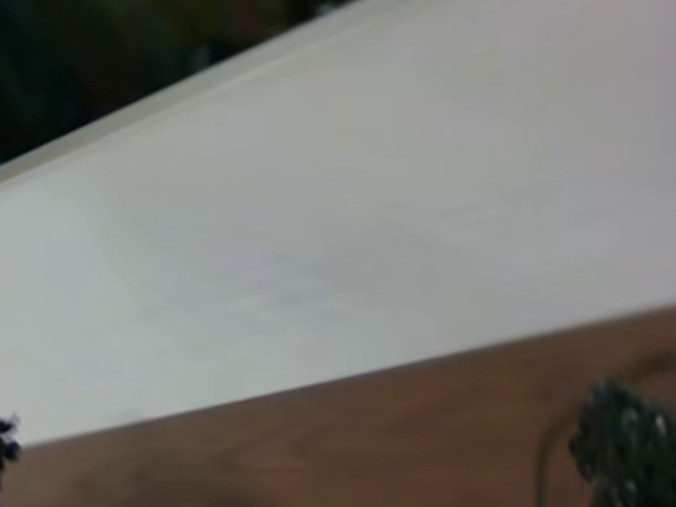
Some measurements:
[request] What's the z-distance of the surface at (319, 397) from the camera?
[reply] approx. 658 mm
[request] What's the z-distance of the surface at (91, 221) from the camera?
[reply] approx. 645 mm
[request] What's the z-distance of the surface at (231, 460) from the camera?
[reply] approx. 612 mm
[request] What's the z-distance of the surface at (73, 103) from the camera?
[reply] approx. 721 mm
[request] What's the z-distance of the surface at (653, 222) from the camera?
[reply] approx. 570 mm
